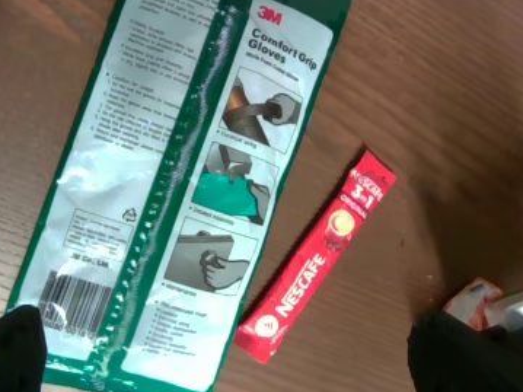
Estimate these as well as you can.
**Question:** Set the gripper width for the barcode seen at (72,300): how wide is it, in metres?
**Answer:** About 0.035 metres across.

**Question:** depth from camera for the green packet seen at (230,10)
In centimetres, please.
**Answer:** Roughly 28.3 centimetres from the viewpoint.

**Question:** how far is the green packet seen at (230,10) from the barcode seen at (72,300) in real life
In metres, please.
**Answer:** About 0.192 metres.

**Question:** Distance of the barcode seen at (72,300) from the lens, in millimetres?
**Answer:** 268 millimetres from the camera.

